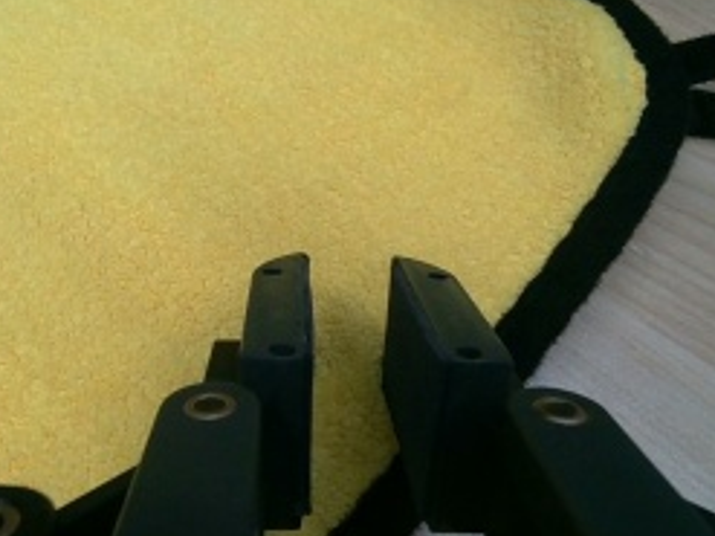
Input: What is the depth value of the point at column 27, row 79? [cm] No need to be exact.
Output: approx. 15 cm
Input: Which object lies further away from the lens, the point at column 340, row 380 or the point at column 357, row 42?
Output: the point at column 357, row 42
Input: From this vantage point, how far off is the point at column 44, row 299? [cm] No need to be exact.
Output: approx. 11 cm
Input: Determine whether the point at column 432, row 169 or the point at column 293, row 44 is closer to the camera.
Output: the point at column 432, row 169
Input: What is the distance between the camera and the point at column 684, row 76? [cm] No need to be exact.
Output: approx. 15 cm
